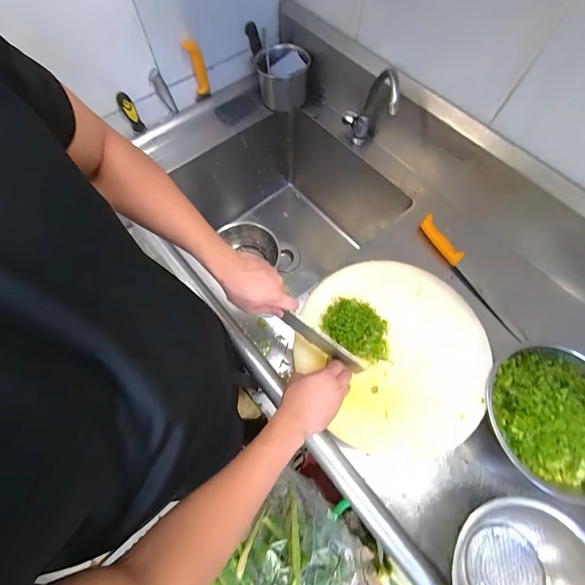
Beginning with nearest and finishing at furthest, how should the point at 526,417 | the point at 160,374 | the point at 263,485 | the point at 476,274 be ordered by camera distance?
the point at 160,374, the point at 263,485, the point at 526,417, the point at 476,274

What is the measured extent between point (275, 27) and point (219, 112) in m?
0.273

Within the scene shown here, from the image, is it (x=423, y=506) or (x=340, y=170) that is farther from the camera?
(x=340, y=170)

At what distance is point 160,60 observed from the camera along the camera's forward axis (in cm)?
75.0

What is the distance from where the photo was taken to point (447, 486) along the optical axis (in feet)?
1.781

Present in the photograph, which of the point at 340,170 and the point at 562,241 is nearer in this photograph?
the point at 562,241

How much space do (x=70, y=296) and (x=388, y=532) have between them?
0.575 m

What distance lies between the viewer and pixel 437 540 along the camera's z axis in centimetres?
50.7

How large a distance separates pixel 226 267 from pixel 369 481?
47.0cm

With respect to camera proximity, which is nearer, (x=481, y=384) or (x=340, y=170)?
(x=481, y=384)

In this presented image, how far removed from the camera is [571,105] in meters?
0.563

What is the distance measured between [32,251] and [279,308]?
33.3 cm

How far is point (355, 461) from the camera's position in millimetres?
557

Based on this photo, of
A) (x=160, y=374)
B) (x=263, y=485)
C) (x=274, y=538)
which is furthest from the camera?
(x=274, y=538)

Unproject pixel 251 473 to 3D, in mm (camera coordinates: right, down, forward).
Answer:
(-49, 219, 362)

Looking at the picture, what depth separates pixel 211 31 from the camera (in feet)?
2.738

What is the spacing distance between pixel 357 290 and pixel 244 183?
0.697m

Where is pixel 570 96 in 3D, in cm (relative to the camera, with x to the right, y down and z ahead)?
(51.6, -36.3, 55.7)

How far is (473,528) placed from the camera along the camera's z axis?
50.4cm

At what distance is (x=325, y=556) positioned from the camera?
521 millimetres

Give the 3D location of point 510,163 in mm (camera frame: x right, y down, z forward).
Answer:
(458, -270, 629)

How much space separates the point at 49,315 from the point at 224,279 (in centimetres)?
25.6

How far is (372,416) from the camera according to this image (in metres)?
0.514
